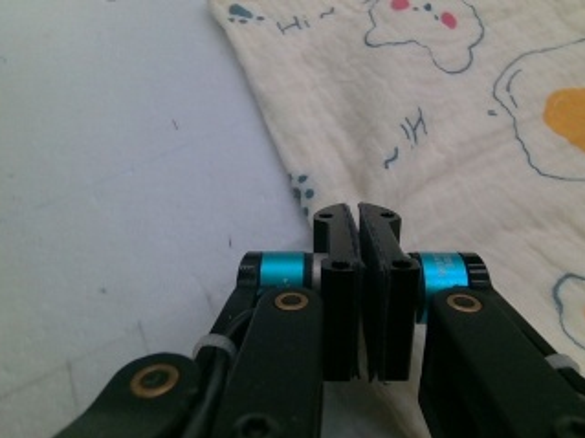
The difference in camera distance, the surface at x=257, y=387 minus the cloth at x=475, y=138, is -8.6 cm.
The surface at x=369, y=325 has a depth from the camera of 8.4 cm.
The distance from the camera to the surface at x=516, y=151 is 13.3 cm.
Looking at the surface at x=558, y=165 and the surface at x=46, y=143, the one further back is the surface at x=46, y=143.
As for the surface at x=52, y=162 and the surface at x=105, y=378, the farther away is the surface at x=52, y=162.
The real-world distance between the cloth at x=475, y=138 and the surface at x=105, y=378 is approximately 13.8 cm.
